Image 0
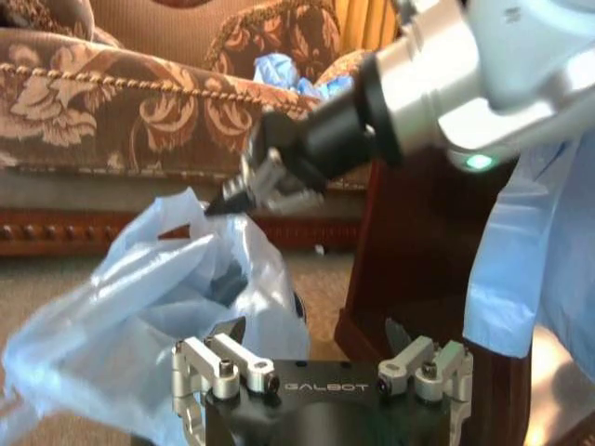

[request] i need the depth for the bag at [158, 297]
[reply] Approx. 34.8 centimetres.
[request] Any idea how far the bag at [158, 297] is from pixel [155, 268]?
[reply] Approx. 2.7 centimetres.
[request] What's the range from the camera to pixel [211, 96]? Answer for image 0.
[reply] Approx. 79.9 centimetres.
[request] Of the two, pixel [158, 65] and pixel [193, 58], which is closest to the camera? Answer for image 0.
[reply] Pixel [158, 65].
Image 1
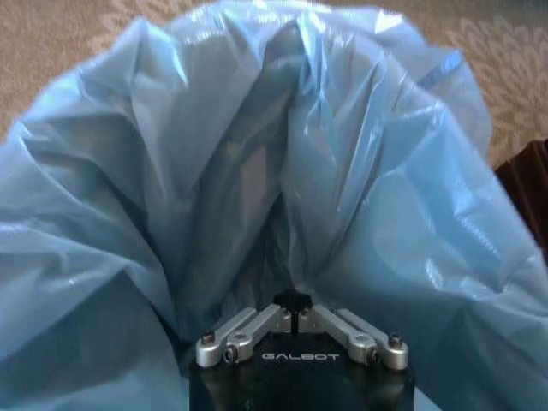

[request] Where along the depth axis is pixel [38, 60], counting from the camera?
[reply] Approx. 42.4 centimetres.
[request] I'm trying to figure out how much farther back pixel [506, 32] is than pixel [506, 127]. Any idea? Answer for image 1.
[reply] Approx. 9.7 centimetres.
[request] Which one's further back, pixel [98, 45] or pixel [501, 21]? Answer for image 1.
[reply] Pixel [501, 21].
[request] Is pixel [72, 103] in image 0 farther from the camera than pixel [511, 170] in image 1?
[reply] Yes.
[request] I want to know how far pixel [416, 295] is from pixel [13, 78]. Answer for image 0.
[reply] Approx. 105.5 centimetres.
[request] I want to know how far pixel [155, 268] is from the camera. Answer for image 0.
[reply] Approx. 34.2 centimetres.
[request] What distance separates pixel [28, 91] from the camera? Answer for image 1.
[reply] Approx. 40.4 centimetres.
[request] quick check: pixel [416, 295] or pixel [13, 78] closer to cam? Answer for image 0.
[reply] Pixel [13, 78].
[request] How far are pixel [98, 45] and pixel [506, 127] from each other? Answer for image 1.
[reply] Approx. 71.8 centimetres.
